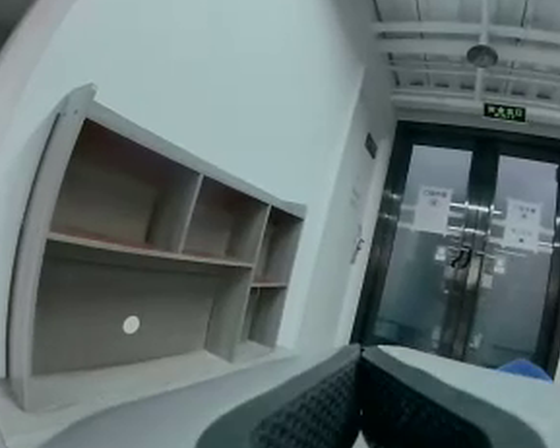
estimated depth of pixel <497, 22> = 1329 mm
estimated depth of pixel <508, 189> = 2162 mm
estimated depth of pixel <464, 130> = 2402 mm
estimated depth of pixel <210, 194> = 952 mm
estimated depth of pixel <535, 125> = 2016 mm
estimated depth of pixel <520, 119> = 1571 mm
